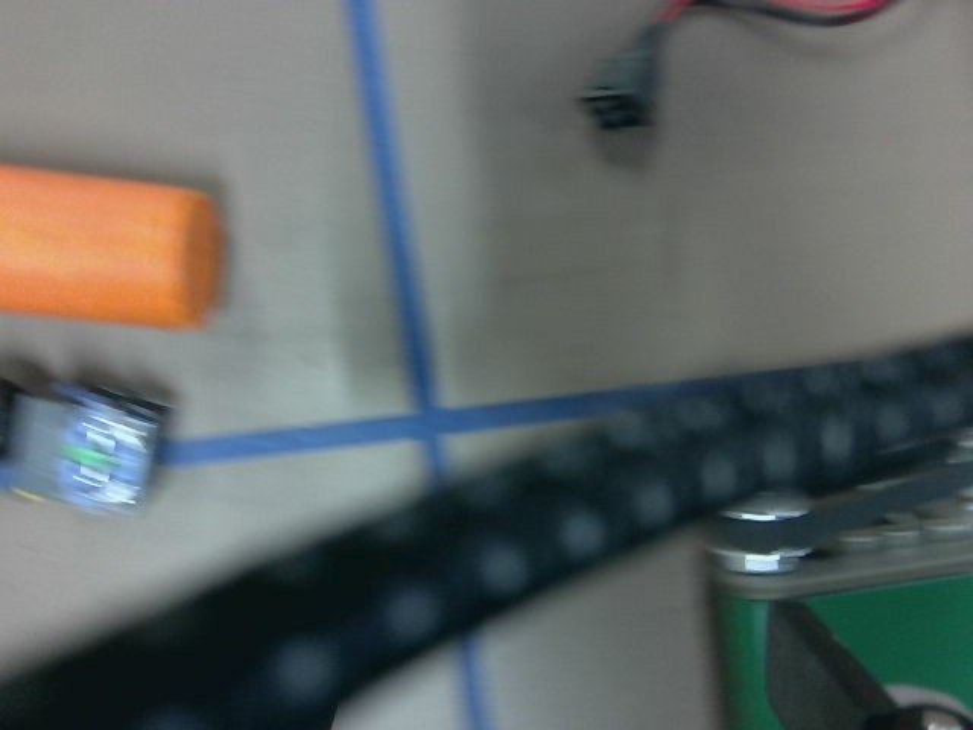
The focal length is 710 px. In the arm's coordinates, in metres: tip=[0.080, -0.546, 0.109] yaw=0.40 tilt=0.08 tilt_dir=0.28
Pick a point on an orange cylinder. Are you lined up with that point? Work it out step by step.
Orange cylinder: pixel (99, 250)
Where the gripper would land: (500, 480)
Gap right in the image ≈ -0.120 m
Gap up in the image ≈ 0.089 m
Image right, in the arm's axes = (cos(yaw), sin(yaw)) = (cos(0.40), sin(0.40)) = (0.921, 0.389)
Image up, in the arm's axes = (-sin(yaw), cos(yaw)) = (-0.389, 0.921)
Move = gap right × image right + gap up × image up = -0.120 × (0.921, 0.389) + 0.089 × (-0.389, 0.921) = (-0.145, 0.035) m
New position = tip + move = (0.080, -0.546) + (-0.145, 0.035) = (-0.065, -0.511) m
Distance to move = √((-0.145)² + 0.035²) = 0.149 m
Lined up (within 0.02 m)? 0.149 ≥ 0.02, so no
